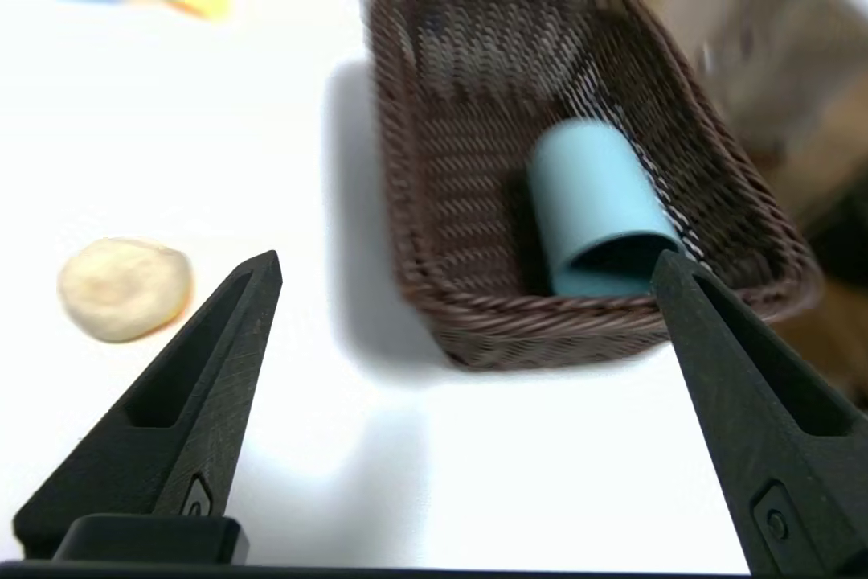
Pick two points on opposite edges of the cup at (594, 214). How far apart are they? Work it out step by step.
Actual span ≈ 7.6 cm
Endpoints: (541, 244), (650, 183)
Apparent span = √((650 - 541)² + (244 - 183)²) = 125 px
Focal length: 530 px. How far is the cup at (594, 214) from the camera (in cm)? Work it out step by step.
Depth = focal length × actual span / apparent span = 530 × 7.6 / 125 = 32.2 cm
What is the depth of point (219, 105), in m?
0.42
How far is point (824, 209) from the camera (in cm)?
114.3
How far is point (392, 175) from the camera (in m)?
0.25
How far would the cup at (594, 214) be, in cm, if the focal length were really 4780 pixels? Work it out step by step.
Depth = focal length × actual span / apparent span = 4780 × 7.6 / 125 = 290.6 cm
